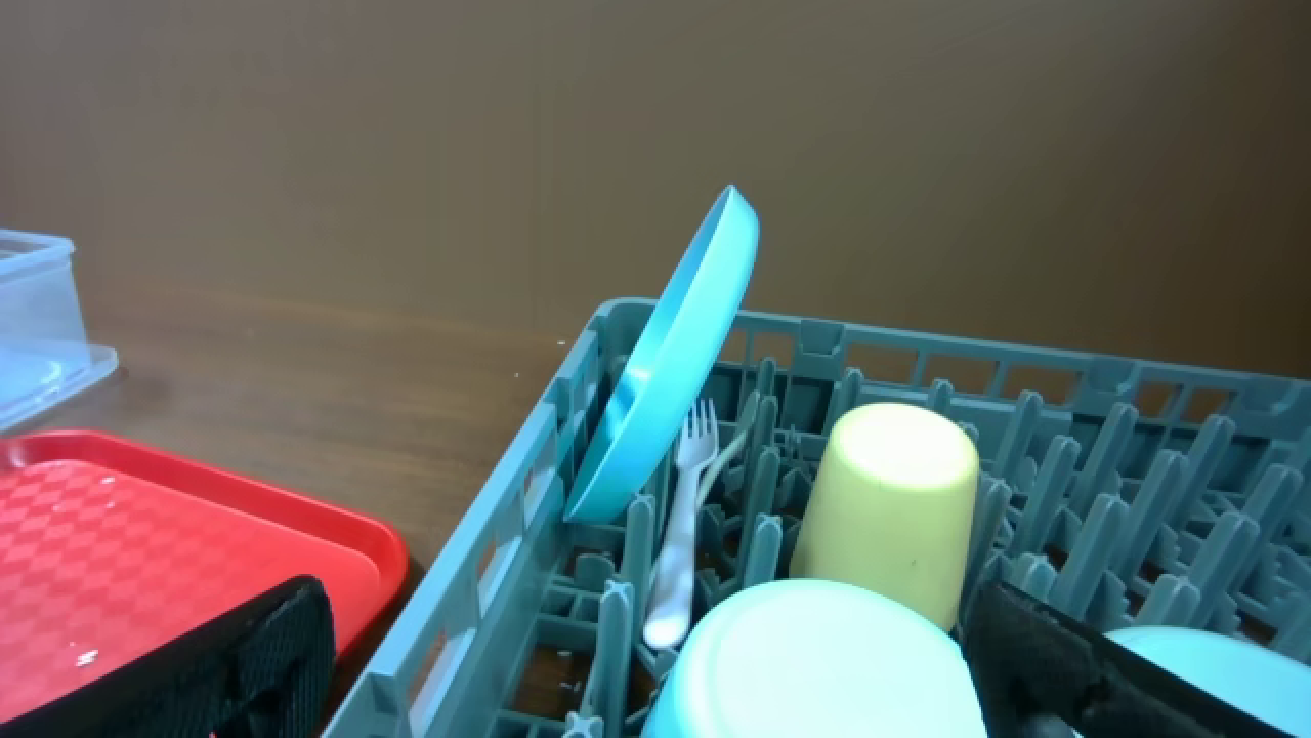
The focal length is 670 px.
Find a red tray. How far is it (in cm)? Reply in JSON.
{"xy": [148, 540], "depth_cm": 35.5}
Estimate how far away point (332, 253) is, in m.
0.651
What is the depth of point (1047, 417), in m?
0.445
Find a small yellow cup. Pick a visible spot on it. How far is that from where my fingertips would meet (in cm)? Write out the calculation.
Where the fingertips would meet: pixel (647, 611), depth ~ 9.5 cm
Small yellow cup: pixel (890, 511), depth ~ 24.8 cm
Forward = object depth - fingertip depth = 24.8 - 9.5 = 15.3 cm
Right of the fingertips ~ 9.0 cm
Down from the fingertips ~ 1.9 cm
Straight-line distance = sqrt(forward**2 + right**2 + down**2) = sqrt(15.3**2 + 9.0**2 + 1.9**2) = 17.9 cm
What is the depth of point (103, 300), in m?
0.646
